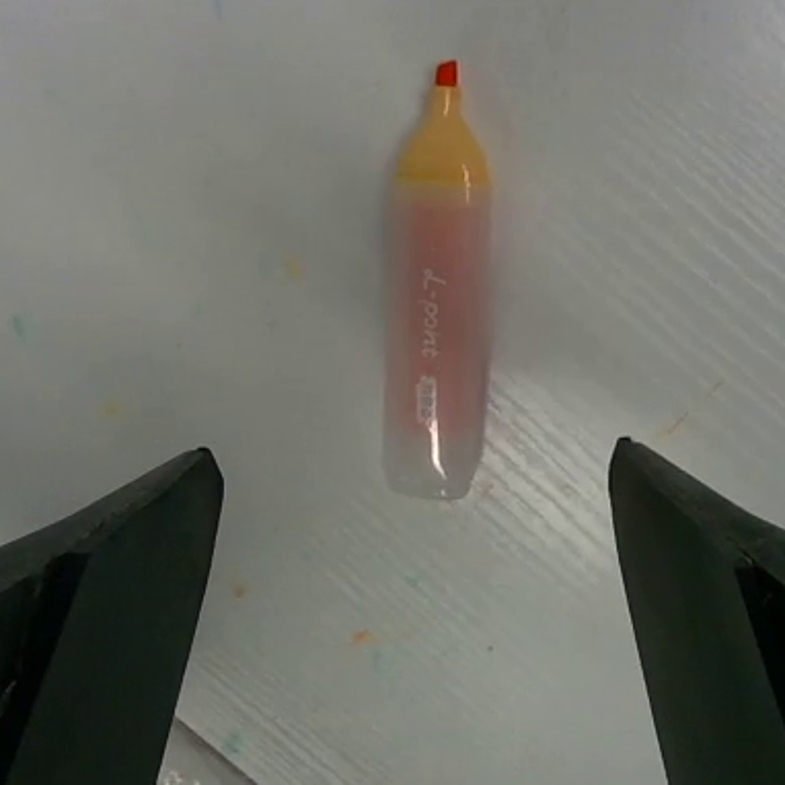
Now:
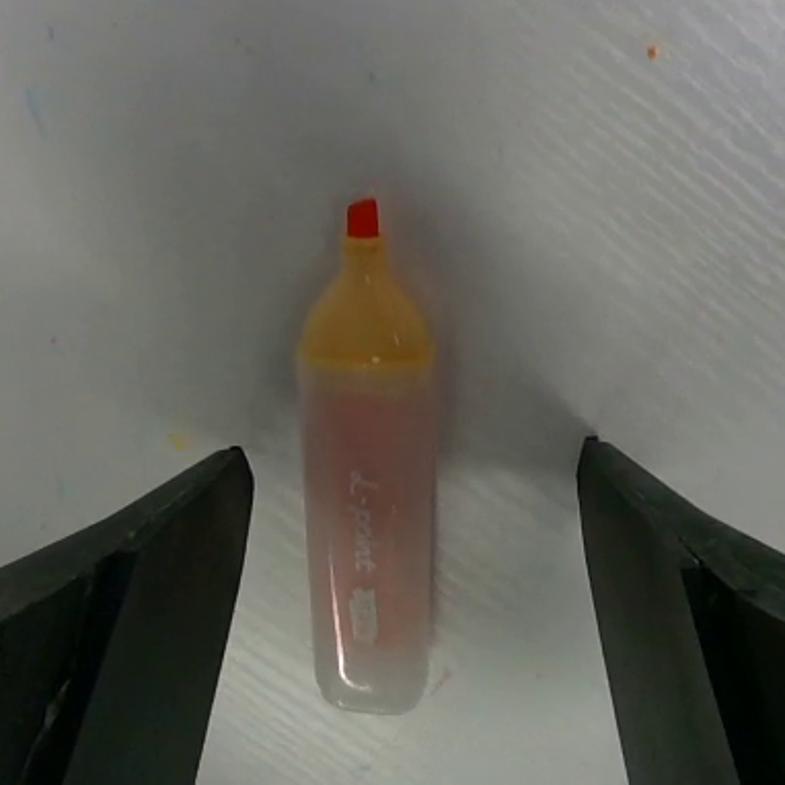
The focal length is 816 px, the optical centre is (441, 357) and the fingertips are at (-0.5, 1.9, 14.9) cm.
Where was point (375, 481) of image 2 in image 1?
[443, 279]
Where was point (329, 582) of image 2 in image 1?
[400, 370]
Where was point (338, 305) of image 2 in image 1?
[422, 134]
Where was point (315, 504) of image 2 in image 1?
[393, 305]
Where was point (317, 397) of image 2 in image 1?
[400, 211]
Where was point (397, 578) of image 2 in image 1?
[455, 364]
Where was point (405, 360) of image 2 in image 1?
[473, 182]
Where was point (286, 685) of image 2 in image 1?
[351, 475]
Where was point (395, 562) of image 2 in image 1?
[454, 348]
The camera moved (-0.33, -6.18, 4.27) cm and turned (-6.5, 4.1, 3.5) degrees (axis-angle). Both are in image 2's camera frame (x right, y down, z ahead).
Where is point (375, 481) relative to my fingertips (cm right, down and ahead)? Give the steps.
In image 1: (443, 279)
Lens distortion: small
With the camera's turn undone = (443, 279) rotated by (6.5, -4.1, -3.5) degrees = (376, 186)
Parallax in y = 186 - 481 = -295 px
Pixels from centre = 186 - 357 = -171 px
Depth = (focal length * move down - pixels from centre * move ahead) / parallax = (816 * (-6.18) - (-171) * 4.27) / (-295) = (-5042.88 - (-730.17)) / (-295) = -4312.71 / (-295) = 14.6 cm
Right of the camera = (x - centre x) * depth / focal length = (375 - 441) * 14.6 / 816 = -1.2 cm
Down from the camera = (y - centre y) * depth / focal length = (481 - 357) * 14.6 / 816 = 2.2 cm
From the fingertips = (right, down, depth) - fingertips = (-1.2, 2.2, 14.6) - (-0.5, 1.9, 14.9) = (-0.7, 0.3, -0.3) cm
Between the fingers? yes
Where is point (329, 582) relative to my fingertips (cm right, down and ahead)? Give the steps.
In image 1: (400, 370)
Lens distortion: small
With the camera's turn undone = (400, 370) rotated by (6.5, -4.1, -3.5) degrees = (339, 281)
Parallax in y = 281 - 582 = -301 px
Pixels from centre = 281 - 357 = -76 px
Depth = (focal length * move down - pixels from centre * move ahead) / parallax = (816 * (-6.18) - (-76) * 4.27) / (-301) = (-5042.88 - (-324.52)) / (-301) = -4718.36 / (-301) = 15.7 cm
Right of the camera = (x - centre x) * depth / focal length = (329 - 441) * 15.7 / 816 = -2.2 cm
Down from the camera = (y - centre y) * depth / focal length = (582 - 357) * 15.7 / 816 = 4.3 cm
From the fingertips = (right, down, depth) - fingertips = (-2.2, 4.3, 15.7) - (-0.5, 1.9, 14.9) = (-1.7, 2.4, 0.8) cm
Between the fingers? no
